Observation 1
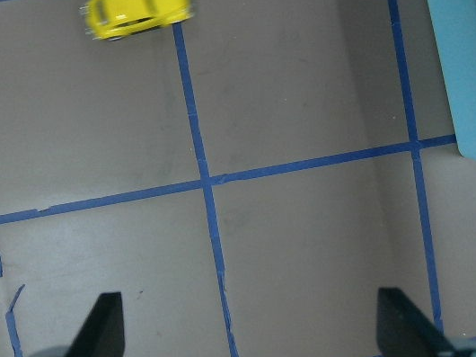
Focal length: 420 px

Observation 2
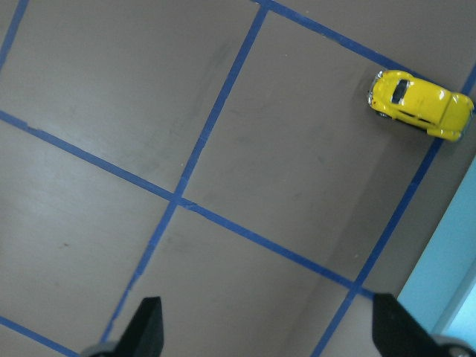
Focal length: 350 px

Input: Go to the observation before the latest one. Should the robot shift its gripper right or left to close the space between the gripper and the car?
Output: Left
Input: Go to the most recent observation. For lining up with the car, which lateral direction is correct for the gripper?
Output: Right
